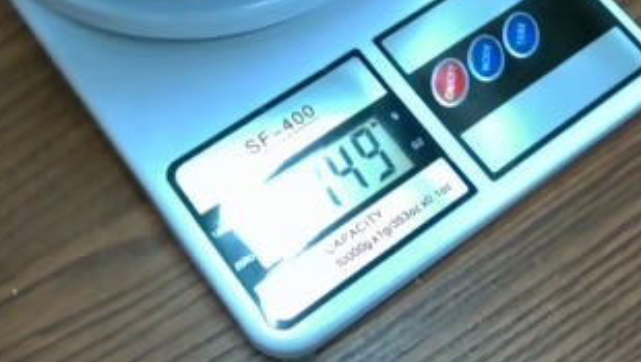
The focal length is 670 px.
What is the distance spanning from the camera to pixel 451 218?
182 millimetres

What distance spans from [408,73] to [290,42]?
1.41 inches

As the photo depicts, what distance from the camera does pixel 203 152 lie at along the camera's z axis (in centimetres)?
18.8

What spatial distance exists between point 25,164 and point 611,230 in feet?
0.58

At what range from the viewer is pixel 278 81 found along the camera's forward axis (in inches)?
7.74

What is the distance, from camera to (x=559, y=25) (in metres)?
0.21

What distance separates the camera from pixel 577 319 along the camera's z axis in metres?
0.18

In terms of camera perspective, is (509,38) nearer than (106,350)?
No

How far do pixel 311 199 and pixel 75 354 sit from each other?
0.08 m

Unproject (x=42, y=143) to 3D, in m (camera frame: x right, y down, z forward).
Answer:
(-0.087, -0.011, 0.212)

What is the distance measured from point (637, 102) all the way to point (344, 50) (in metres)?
0.09

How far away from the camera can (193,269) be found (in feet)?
0.63

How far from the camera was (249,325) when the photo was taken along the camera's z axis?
0.17 metres

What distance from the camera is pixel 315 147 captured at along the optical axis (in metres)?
0.19

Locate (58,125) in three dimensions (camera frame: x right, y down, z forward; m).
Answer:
(-0.083, -0.017, 0.215)

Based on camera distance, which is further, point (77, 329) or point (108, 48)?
point (108, 48)

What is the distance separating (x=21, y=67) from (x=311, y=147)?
108mm

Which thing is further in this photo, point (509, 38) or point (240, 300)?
point (509, 38)

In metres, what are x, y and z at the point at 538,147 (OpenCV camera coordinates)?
(0.062, -0.009, 0.191)

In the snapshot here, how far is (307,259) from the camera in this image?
0.18 m
